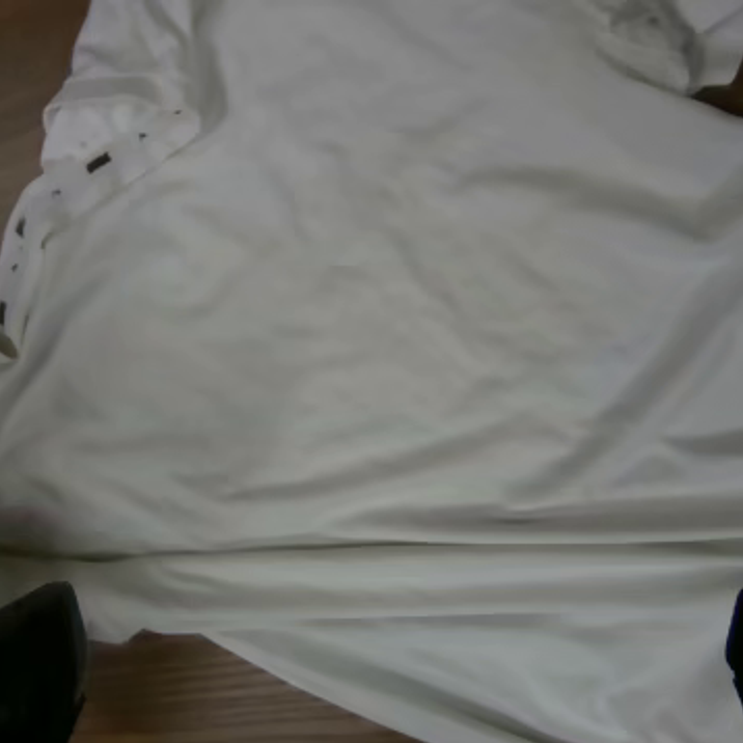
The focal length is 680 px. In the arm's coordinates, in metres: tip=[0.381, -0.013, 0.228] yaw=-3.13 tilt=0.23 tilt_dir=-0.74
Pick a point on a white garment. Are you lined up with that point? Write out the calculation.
White garment: pixel (461, 355)
Where the gripper would land: (509, 312)
Error right in the picture ~ -0.022 m
Error up in the picture ~ -0.023 m
Picture right, in the arm's axes = (cos(yaw), sin(yaw)) = (cos(-3.13), sin(-3.13)) = (-1.000, -0.012)
Picture up, in the arm's axes = (-sin(yaw), cos(yaw)) = (0.012, -1.000)
Move = error right * picture right + error up * picture up = -0.022 * (-1.000, -0.012) + (-0.023) * (0.012, -1.000) = (0.022, 0.023) m
Goal = tip + move = (0.381, -0.013) + (0.022, 0.023) = (0.403, 0.010) m
Length of the move = sqrt(0.022**2 + 0.023**2) = 0.032 m
Lined up (within 0.02 m)? 0.032 >= 0.02, so no
